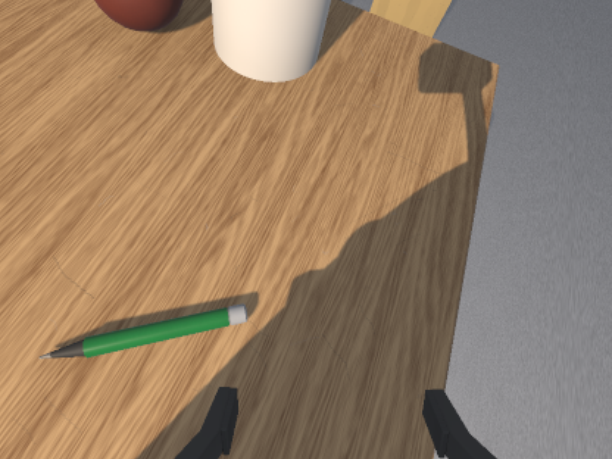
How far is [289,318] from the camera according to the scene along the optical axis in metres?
0.197

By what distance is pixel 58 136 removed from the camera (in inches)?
8.65

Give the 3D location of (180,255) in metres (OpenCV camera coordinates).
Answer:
(-0.072, 0.014, 0.201)

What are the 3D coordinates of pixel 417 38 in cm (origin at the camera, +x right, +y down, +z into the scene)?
(10.6, -18.2, 32.9)

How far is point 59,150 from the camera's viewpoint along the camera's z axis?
0.216 metres

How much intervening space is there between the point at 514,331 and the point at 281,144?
3.362 feet

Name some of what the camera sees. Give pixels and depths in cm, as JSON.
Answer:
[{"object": "pen", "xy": [152, 333], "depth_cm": 17.3}, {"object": "mug", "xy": [271, 5], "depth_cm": 21.6}]

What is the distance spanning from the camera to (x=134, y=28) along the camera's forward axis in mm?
253

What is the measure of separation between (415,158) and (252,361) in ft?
0.598

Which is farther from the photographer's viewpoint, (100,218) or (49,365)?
(100,218)

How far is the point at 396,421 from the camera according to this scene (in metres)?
0.185

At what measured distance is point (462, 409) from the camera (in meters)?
0.893

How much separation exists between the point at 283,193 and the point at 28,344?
0.155 m

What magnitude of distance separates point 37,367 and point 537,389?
44.30 inches

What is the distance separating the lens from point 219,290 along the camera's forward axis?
19.7cm

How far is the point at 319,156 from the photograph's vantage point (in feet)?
0.816
